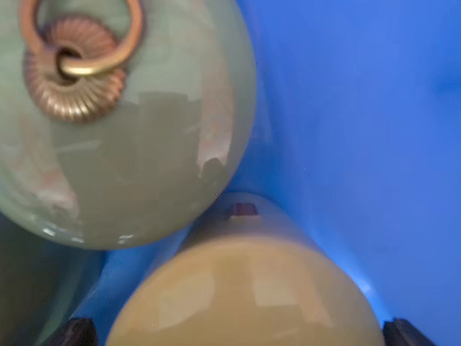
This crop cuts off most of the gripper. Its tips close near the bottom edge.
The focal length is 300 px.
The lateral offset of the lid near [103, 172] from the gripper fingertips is 3.6 cm left.
